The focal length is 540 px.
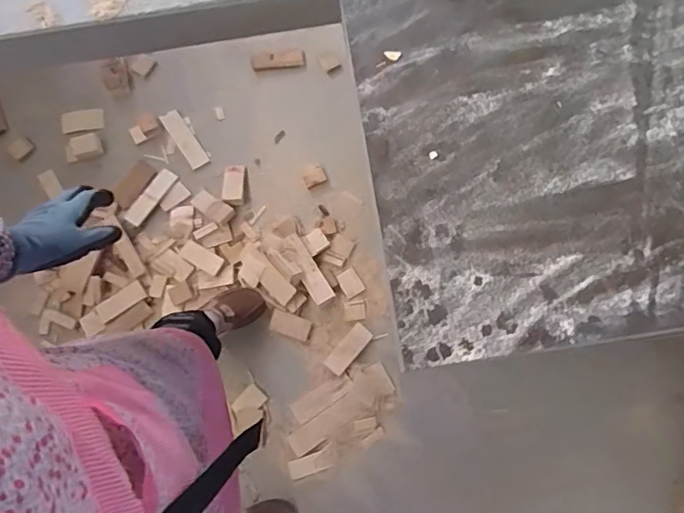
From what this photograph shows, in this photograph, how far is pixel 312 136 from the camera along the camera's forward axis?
140.9 centimetres

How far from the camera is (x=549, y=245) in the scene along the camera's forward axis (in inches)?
21.13

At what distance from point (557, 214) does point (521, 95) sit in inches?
5.51

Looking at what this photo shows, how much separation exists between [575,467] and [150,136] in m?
1.301

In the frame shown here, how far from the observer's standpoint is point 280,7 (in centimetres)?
65.3

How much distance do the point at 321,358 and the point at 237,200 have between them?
0.443m

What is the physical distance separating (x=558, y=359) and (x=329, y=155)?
0.744 m

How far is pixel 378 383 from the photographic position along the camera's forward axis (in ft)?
4.105

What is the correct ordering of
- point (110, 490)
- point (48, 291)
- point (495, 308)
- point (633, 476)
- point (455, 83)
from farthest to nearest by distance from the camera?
1. point (48, 291)
2. point (633, 476)
3. point (455, 83)
4. point (495, 308)
5. point (110, 490)

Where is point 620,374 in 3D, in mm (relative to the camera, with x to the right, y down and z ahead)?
(612, 260, 1162)

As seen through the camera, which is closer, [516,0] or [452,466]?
[516,0]

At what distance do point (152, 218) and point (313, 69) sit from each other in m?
0.574

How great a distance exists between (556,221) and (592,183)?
5.9 centimetres

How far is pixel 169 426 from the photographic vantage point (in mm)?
537

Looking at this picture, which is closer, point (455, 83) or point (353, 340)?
point (455, 83)

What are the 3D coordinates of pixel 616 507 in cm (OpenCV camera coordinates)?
(61.1, 55.8, 118.2)

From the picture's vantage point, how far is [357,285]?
131.7cm

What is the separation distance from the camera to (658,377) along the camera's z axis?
1149 millimetres

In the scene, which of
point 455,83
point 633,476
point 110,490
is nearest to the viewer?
point 110,490

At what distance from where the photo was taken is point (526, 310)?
1.714 ft

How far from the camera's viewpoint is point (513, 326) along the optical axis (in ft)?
1.702

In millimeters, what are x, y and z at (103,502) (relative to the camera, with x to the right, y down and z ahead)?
(-152, 157, 351)
